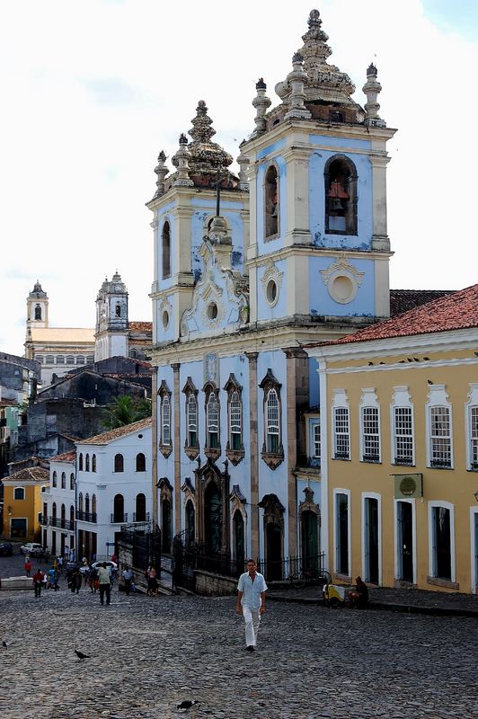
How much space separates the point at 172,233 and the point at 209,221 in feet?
4.99

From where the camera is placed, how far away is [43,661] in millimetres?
14234

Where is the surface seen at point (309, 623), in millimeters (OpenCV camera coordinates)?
(1229, 4596, 17969)

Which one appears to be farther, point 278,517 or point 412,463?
point 278,517

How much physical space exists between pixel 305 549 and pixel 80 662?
14.6 meters

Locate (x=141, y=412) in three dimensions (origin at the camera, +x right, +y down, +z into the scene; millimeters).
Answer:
(-6111, 3351, 64625)

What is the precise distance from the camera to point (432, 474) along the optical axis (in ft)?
70.8

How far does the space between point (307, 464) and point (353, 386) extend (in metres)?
4.30

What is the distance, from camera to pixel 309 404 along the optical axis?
28500mm

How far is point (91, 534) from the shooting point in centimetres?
5072

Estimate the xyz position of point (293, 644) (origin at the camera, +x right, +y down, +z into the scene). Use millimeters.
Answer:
(785, 4120, 14891)

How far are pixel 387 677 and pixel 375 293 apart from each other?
1892cm

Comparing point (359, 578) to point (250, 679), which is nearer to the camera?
point (250, 679)

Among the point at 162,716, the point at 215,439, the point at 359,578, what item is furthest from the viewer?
the point at 215,439

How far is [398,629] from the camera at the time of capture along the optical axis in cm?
1636

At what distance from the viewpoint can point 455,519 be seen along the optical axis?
819 inches

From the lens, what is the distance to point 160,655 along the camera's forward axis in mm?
14312

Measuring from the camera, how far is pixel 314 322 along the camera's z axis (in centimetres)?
2873

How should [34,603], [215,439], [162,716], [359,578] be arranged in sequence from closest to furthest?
1. [162,716]
2. [359,578]
3. [34,603]
4. [215,439]

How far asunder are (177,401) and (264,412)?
296 inches

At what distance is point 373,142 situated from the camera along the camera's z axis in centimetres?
3028

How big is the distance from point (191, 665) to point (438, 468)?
31.4 ft
